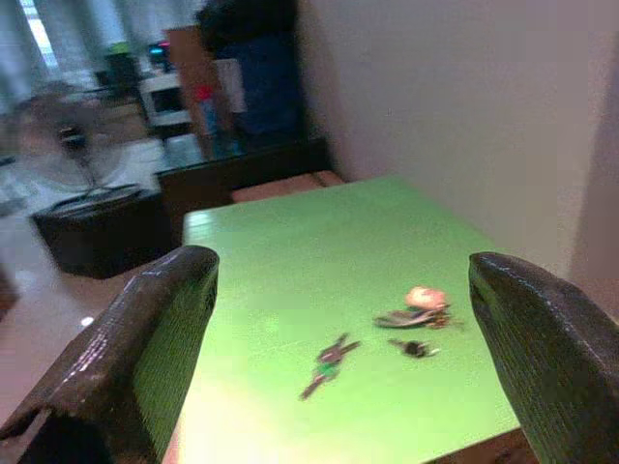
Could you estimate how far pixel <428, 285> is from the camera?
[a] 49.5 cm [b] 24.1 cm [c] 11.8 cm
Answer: a
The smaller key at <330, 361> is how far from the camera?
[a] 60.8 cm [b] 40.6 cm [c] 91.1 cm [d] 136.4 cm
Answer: b
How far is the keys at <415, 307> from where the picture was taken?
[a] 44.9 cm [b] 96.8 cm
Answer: a
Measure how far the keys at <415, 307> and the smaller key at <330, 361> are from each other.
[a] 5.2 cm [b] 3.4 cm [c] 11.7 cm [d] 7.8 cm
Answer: c
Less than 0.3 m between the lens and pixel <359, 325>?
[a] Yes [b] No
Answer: b
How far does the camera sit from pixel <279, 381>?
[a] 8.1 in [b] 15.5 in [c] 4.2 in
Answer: b
